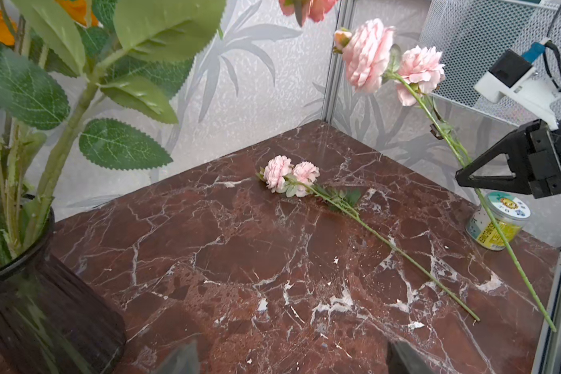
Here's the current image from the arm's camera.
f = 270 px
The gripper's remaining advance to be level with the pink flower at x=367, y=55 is twenty-nine centimetres.
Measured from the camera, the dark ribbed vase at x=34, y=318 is twenty-four centimetres away.
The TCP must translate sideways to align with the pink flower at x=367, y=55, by nine centimetres right.
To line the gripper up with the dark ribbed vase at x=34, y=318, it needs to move twenty-three centimetres left.
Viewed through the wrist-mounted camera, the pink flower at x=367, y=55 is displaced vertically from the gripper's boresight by nine centimetres up.
